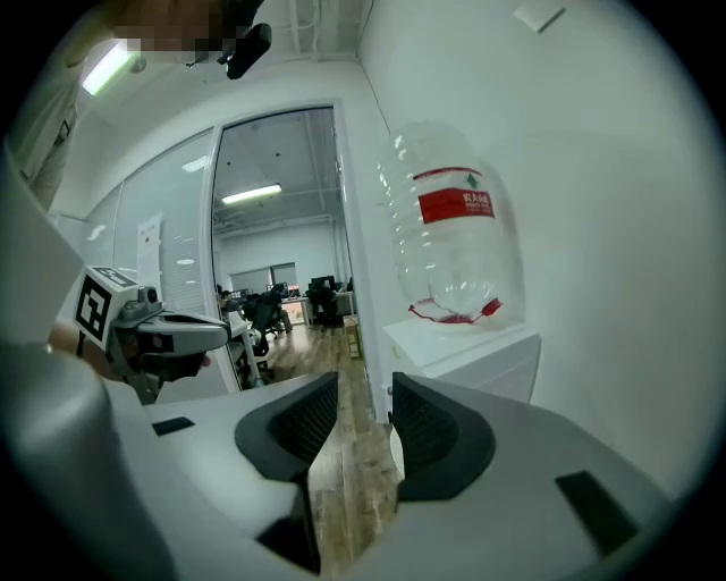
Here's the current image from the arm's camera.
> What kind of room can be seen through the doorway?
It looks like an office with desks and chairs.
> What distance is the spot at pixel [386, 335] from the camera at, in inches? Roughly is fine.
17
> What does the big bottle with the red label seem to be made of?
It seems to be made of clear plastic.
> Give me the depth of the spot at pixel [248, 151]. Report lengths in inches. Roughly is fine.
90
> Depth estimate for the spot at pixel [444, 319], please. Report lengths in inches. Roughly is fine.
14
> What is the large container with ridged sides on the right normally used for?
Holding drinking water
> does the spot near [475, 351] sit further than 6 inches away from the lens
yes
